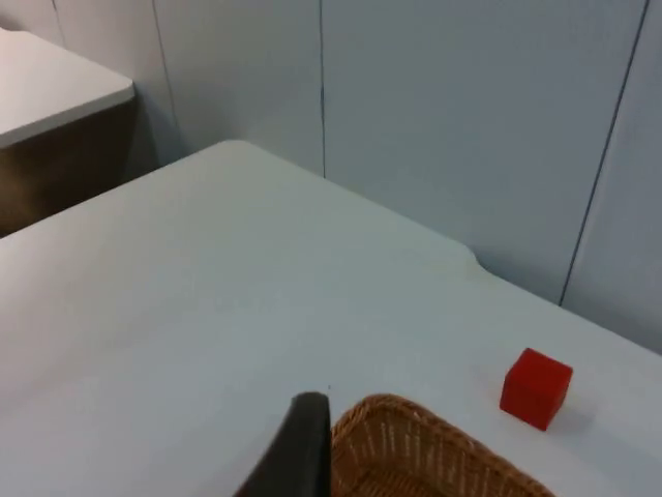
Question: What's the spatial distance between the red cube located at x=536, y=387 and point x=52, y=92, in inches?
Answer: Approx. 41.2 inches

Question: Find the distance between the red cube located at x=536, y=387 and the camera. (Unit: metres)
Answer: Approx. 0.594 metres

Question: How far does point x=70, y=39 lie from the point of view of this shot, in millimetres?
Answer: Approx. 1341 millimetres

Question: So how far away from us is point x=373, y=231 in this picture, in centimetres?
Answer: Approx. 88.1 centimetres

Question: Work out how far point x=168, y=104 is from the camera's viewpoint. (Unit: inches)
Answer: Approx. 47.4 inches

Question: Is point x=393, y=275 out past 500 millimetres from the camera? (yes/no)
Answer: Yes

